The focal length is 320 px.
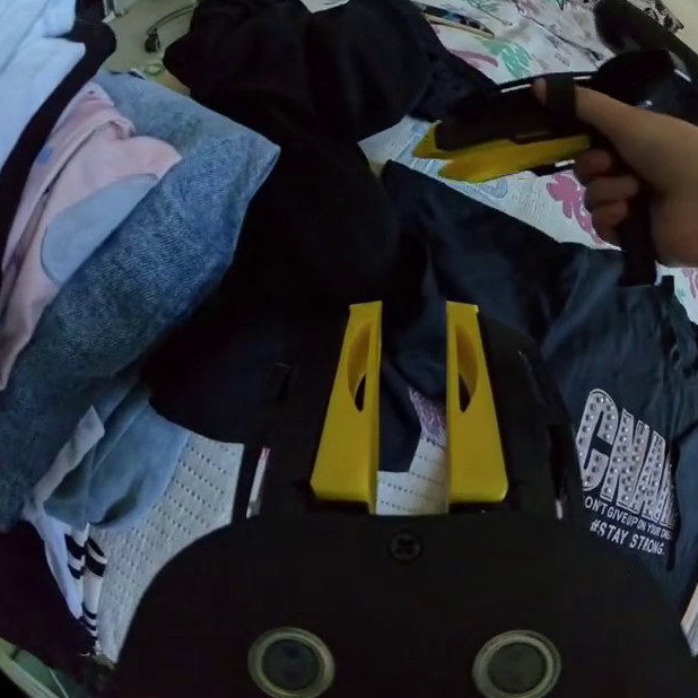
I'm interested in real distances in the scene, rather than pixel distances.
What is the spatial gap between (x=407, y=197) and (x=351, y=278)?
0.425 feet

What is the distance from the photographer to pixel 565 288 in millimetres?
249

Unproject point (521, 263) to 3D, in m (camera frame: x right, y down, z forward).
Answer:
(0.162, -0.078, 0.260)

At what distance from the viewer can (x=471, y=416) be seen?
0.076 metres

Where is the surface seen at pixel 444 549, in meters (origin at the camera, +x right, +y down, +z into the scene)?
(0.015, 0.036, 0.049)

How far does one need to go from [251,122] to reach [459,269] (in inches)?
8.10

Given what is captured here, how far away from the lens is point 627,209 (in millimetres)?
115

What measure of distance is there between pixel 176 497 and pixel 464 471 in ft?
0.710

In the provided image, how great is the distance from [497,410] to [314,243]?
0.137m

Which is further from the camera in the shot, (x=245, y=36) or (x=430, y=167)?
(x=430, y=167)

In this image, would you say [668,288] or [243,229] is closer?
[243,229]

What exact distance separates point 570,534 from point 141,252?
6.29 inches

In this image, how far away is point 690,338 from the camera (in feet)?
1.022

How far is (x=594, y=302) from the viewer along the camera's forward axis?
26.6 cm

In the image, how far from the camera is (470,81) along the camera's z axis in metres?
0.244

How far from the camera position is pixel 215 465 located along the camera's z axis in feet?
0.688

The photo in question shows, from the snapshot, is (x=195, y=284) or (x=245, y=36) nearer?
(x=195, y=284)

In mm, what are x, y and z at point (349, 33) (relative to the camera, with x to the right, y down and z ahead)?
(-14, -251, 175)

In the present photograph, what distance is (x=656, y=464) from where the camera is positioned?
267mm

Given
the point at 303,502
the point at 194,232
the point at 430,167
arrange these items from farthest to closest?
the point at 430,167
the point at 194,232
the point at 303,502

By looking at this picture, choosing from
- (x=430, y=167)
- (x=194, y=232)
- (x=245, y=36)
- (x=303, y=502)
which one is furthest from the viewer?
(x=430, y=167)

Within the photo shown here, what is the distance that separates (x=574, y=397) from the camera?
260 mm

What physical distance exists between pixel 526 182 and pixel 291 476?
399mm
